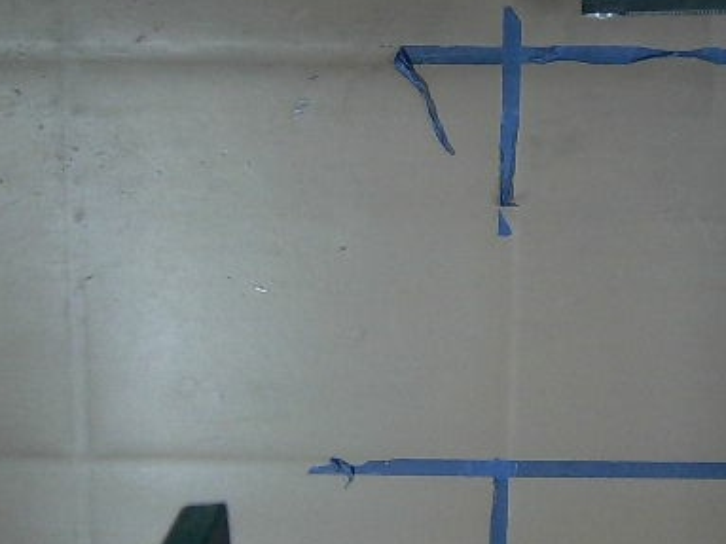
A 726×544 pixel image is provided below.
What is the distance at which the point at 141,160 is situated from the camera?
501 mm

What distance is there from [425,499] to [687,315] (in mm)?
186

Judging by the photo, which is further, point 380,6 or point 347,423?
point 347,423

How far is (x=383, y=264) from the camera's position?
502mm

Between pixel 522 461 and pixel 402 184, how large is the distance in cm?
17.6

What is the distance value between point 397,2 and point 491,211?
12.7cm

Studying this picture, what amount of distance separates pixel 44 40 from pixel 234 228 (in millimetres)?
147

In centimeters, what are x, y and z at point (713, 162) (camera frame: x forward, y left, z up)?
(47.7, -19.6, 6.1)

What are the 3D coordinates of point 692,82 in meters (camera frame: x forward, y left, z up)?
(0.469, -0.182, 0.105)

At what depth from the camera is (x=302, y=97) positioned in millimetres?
488

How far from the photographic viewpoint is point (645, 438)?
51.0 cm

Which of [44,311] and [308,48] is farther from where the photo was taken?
[44,311]

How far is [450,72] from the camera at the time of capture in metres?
0.479

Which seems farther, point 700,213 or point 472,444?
point 472,444

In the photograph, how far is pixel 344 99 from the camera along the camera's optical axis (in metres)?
0.486

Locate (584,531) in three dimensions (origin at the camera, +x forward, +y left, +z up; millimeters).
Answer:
(523, -131, -153)

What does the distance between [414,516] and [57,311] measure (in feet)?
0.781

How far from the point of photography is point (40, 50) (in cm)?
49.4

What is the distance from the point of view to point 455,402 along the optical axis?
514 mm

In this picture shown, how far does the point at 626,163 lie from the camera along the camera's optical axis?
0.481m

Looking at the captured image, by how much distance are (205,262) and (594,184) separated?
22.4cm
